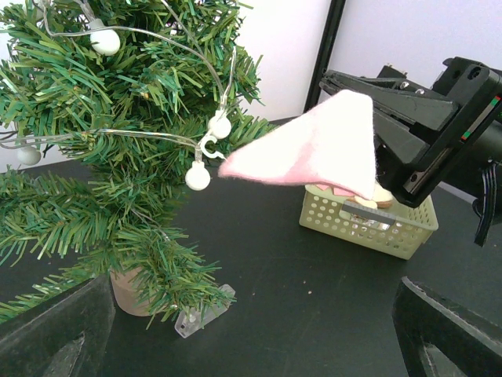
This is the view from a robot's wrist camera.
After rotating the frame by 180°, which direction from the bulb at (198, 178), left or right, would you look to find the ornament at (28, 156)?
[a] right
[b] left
a
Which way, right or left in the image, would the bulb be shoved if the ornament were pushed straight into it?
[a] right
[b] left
a
